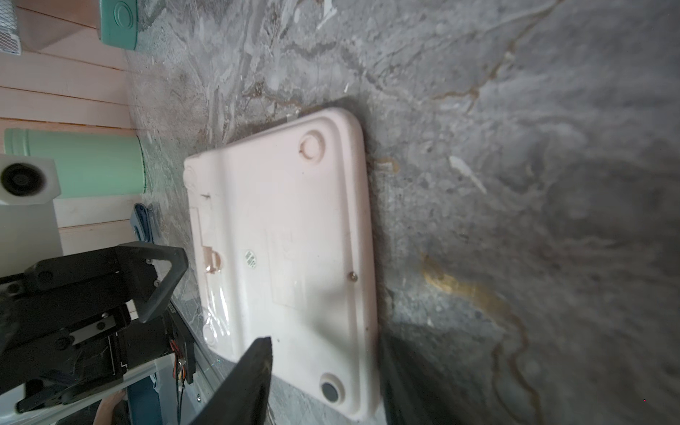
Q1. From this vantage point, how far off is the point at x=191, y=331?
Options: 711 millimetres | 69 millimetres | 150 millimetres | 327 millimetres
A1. 327 millimetres

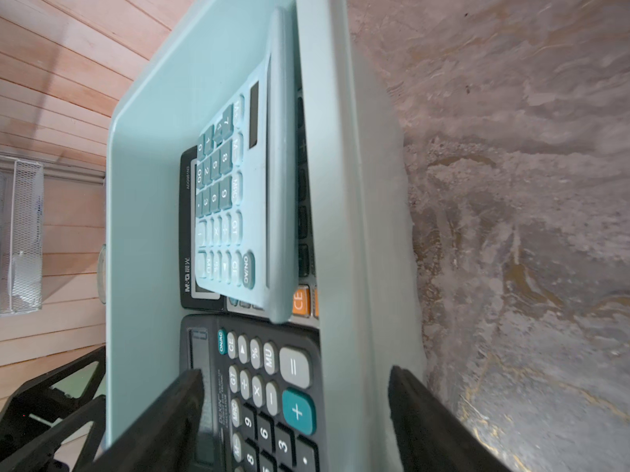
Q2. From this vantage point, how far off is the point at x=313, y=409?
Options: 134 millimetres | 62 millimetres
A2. 134 millimetres

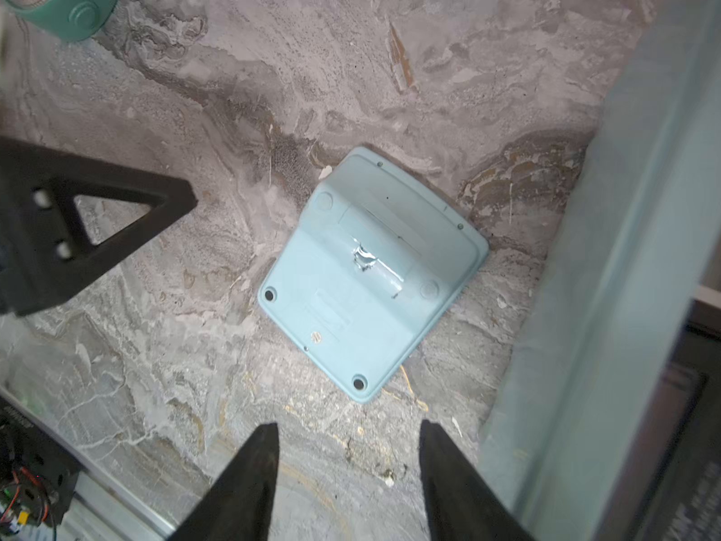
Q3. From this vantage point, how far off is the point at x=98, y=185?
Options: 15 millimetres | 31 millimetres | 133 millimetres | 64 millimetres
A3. 133 millimetres

